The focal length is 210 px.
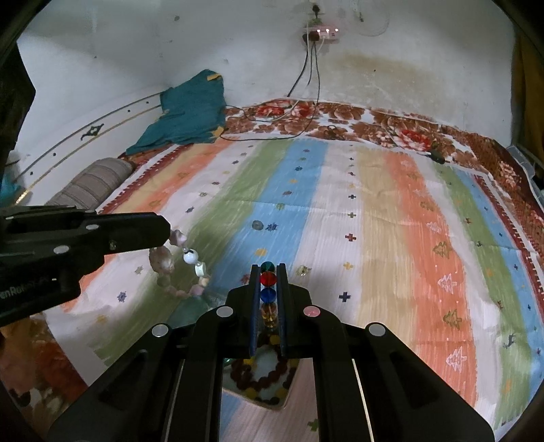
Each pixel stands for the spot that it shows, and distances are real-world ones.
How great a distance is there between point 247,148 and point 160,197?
1.087 feet

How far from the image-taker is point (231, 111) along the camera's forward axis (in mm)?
967

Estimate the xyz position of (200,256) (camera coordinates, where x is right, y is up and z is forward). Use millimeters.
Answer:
(-119, -58, 332)

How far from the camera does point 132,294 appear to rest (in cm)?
27.0

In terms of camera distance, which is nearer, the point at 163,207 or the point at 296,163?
the point at 163,207

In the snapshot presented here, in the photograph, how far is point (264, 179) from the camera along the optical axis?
20.21 inches

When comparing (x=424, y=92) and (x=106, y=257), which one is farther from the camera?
(x=424, y=92)

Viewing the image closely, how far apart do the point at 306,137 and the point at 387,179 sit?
1.180 ft

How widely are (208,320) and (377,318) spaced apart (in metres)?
0.24

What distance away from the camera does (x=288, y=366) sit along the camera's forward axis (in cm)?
19.6

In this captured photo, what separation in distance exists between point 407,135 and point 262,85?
2.432 ft

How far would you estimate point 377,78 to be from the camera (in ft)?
2.31

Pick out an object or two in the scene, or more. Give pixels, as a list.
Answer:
- striped bolster (92, 185)
- small wooden box (269, 406)

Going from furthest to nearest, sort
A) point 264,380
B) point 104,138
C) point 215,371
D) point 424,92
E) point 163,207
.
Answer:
1. point 104,138
2. point 424,92
3. point 163,207
4. point 264,380
5. point 215,371

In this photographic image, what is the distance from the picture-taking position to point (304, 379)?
17.9 centimetres

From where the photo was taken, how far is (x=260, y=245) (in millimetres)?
351

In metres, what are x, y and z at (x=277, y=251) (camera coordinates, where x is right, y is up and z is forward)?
(0.010, -0.047, 0.339)

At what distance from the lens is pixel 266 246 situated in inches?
13.73
